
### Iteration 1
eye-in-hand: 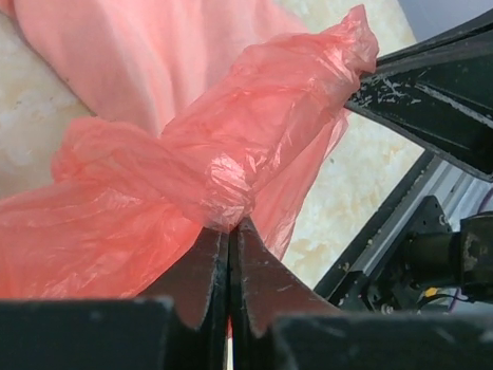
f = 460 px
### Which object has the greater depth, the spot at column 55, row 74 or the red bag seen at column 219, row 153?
the spot at column 55, row 74

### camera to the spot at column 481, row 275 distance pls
453 mm

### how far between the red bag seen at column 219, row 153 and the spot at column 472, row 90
119 mm


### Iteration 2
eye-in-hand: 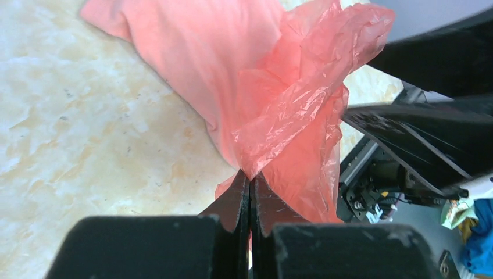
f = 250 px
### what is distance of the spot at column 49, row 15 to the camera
250 mm


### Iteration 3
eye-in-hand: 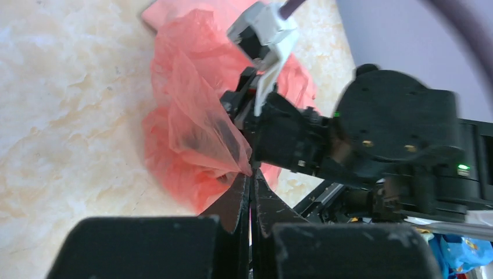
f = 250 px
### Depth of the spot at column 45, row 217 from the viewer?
252 mm

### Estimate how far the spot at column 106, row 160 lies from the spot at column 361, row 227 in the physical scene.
318 mm

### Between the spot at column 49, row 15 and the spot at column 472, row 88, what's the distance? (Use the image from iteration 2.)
386 mm


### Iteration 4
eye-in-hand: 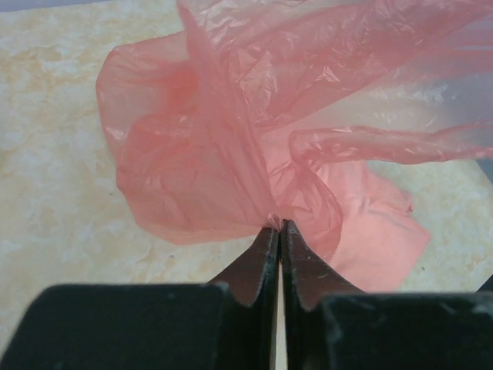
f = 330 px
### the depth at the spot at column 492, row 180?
640 mm

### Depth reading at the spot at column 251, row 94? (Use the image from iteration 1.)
175 mm

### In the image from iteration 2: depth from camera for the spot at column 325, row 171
152 mm

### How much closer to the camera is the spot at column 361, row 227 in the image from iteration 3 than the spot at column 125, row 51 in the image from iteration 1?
297 mm

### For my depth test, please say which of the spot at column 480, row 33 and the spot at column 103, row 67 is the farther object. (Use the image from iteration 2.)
the spot at column 103, row 67

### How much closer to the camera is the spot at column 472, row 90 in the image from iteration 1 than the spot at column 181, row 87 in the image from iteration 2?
109 mm

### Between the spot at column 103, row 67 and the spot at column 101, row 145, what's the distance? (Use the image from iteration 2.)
86 mm

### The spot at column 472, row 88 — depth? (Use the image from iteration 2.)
188 mm

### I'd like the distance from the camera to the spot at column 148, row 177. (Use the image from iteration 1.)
164 mm

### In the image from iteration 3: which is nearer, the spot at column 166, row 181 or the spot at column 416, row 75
the spot at column 166, row 181

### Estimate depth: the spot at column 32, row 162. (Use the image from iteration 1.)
302 mm

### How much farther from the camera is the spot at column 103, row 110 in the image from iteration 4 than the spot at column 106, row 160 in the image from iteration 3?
161 mm

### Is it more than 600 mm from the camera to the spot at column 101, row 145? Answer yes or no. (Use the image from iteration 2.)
no

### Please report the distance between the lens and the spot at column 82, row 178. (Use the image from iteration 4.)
433 mm

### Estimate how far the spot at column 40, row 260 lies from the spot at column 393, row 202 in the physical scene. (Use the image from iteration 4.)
484 mm

